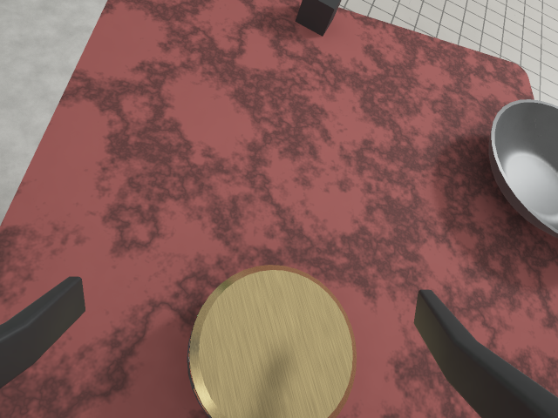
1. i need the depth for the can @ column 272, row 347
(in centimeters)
It's 18.5 cm away.
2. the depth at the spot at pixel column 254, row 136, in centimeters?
Close to 27.9 cm.
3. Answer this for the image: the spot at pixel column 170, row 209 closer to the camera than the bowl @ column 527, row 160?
Yes.
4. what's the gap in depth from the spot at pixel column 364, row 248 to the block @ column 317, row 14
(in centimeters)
Looks like 6.7 cm.
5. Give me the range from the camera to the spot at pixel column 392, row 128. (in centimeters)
About 31.8 cm from the camera.
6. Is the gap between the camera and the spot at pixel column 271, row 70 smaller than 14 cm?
No.
